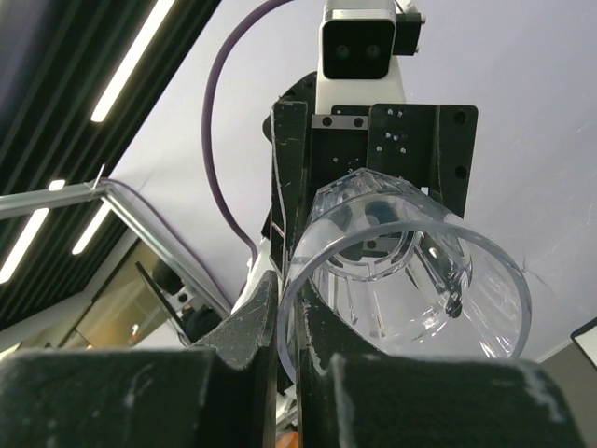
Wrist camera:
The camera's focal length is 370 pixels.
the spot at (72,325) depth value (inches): 170.7
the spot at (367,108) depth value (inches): 9.3
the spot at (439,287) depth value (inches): 6.5
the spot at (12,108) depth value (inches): 72.8
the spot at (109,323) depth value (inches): 169.3
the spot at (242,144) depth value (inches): 31.1
